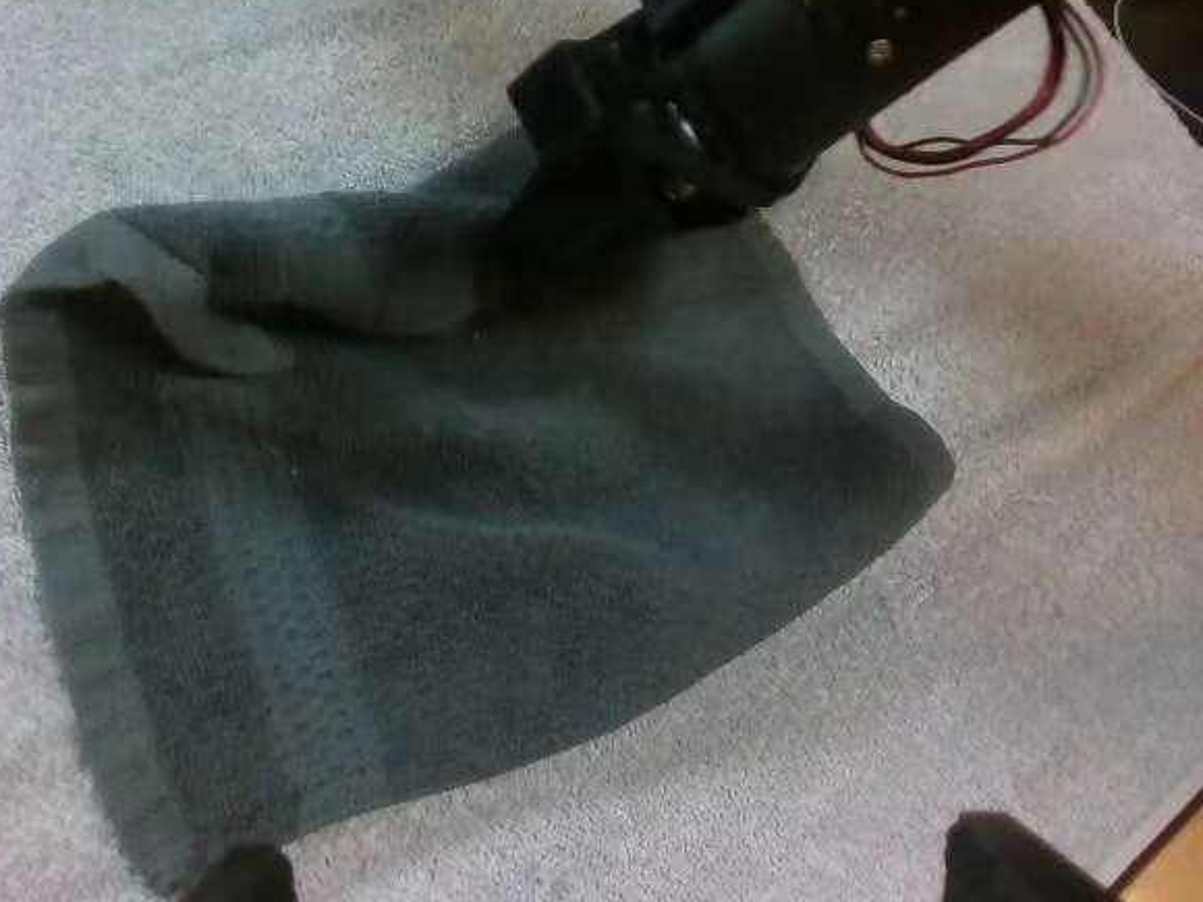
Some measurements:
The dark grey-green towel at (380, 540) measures 17.9 centimetres across.
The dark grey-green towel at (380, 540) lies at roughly 36.6 centimetres from the camera.
